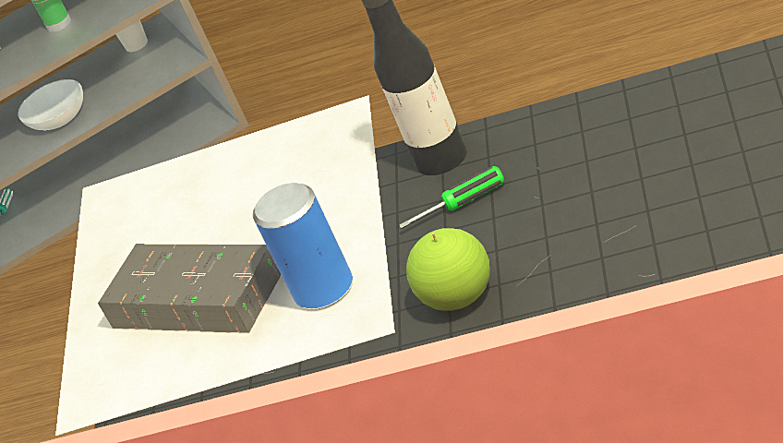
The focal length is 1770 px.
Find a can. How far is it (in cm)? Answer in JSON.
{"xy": [303, 245], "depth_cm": 176.0}
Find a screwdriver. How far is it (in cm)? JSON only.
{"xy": [465, 192], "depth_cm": 185.2}
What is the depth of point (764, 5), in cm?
327.1
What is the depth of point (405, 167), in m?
1.951
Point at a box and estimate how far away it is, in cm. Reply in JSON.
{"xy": [190, 288], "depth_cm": 184.7}
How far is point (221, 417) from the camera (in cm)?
123.4
